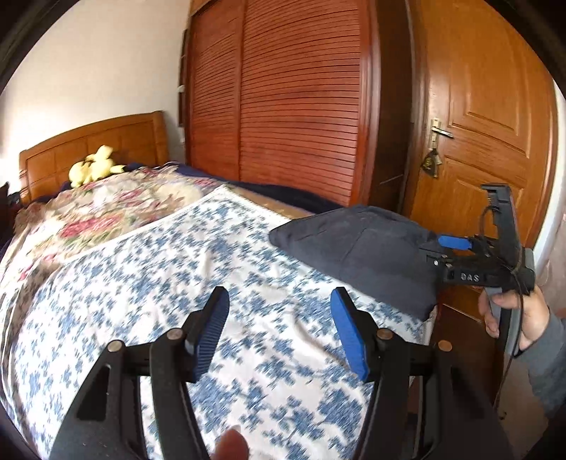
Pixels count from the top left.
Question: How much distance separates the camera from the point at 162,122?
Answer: 154.2 centimetres

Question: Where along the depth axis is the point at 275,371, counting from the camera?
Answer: 25.8 centimetres

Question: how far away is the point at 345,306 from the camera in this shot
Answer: 9.3 centimetres

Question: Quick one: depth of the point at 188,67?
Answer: 116.5 centimetres

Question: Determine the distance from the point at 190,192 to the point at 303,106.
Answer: 57.3 centimetres

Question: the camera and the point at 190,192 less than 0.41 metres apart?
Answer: no

